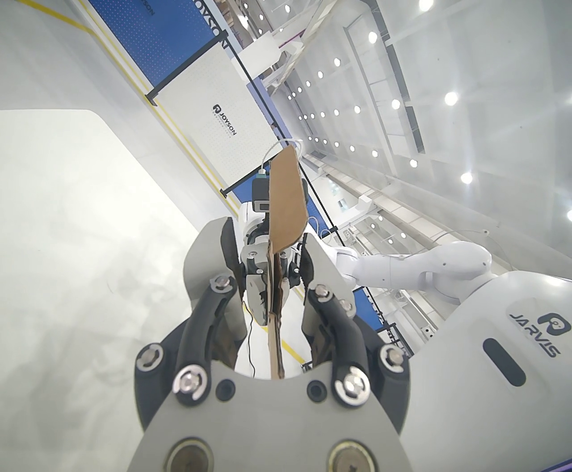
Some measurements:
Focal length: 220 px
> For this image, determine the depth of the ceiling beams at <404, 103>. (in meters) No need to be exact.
4.22 m
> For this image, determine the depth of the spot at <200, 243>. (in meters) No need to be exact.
0.11 m
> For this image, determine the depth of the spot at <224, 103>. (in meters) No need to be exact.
2.46 m
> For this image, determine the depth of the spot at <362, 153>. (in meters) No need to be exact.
6.51 m
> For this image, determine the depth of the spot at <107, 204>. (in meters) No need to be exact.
0.39 m
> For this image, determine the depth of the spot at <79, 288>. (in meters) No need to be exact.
0.27 m
